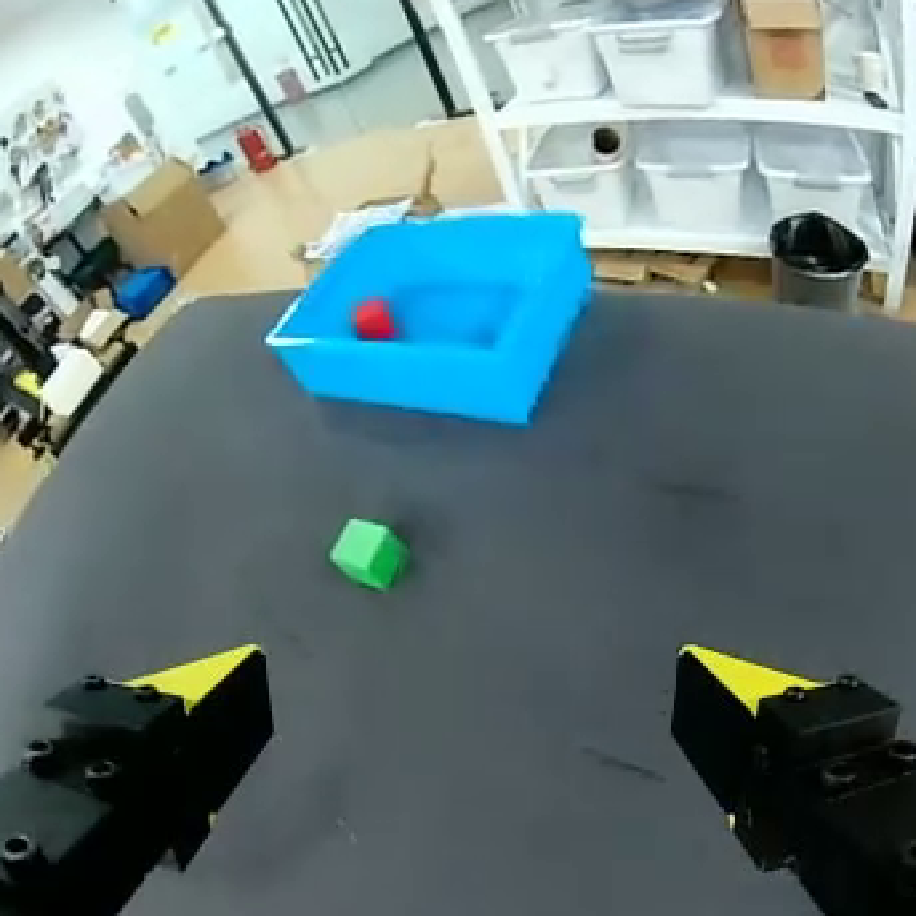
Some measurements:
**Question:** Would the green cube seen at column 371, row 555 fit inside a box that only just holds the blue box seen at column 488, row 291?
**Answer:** yes

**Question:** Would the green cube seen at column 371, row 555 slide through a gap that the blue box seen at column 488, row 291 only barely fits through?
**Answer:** yes

